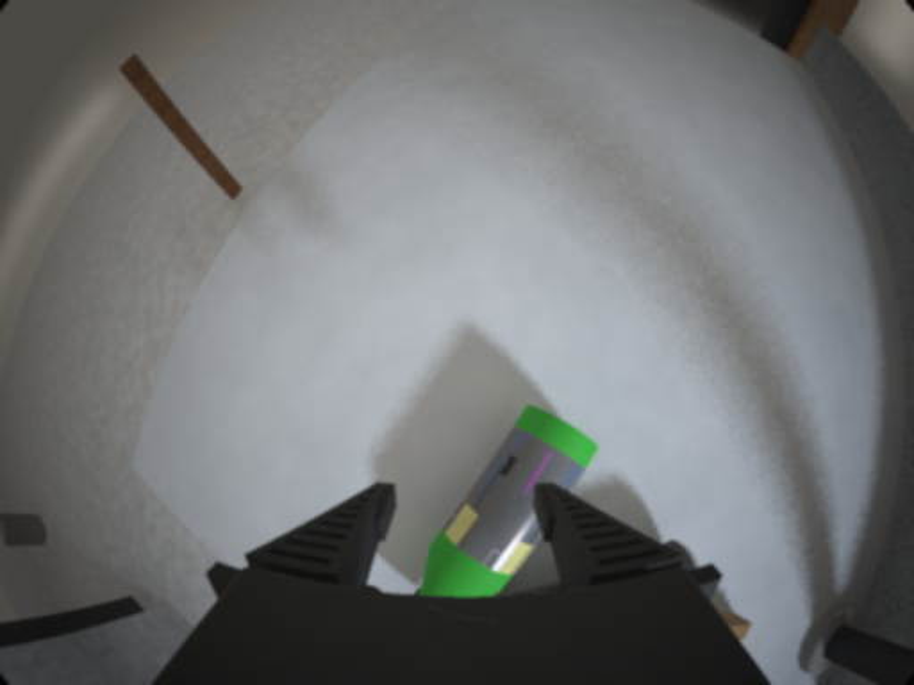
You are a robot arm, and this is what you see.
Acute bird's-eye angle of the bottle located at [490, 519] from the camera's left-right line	56°
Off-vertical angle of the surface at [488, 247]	90°
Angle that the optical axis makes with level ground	73°
